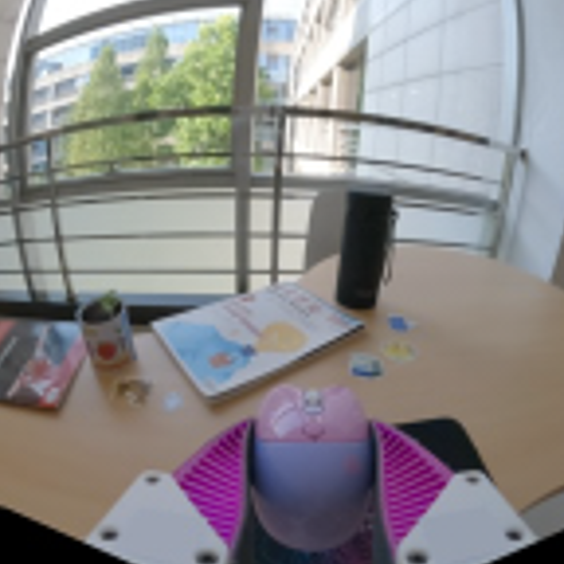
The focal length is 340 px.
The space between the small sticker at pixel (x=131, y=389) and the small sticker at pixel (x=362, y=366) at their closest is 271 mm.
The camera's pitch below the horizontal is 26°.
